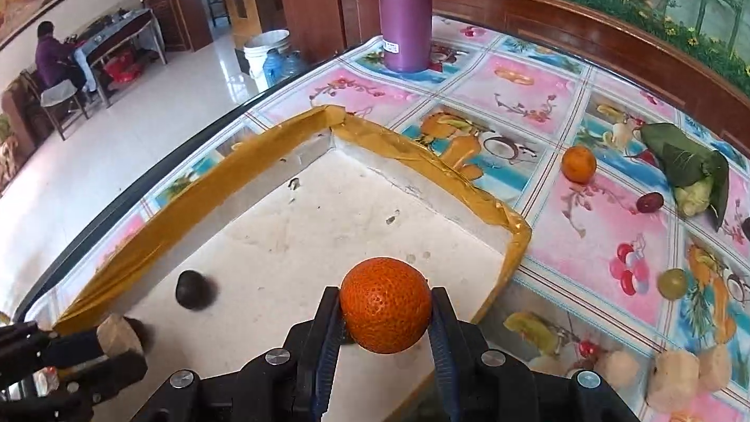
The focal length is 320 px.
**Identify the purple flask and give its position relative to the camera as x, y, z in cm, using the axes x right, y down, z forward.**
[3.2, -23.0, 32.5]

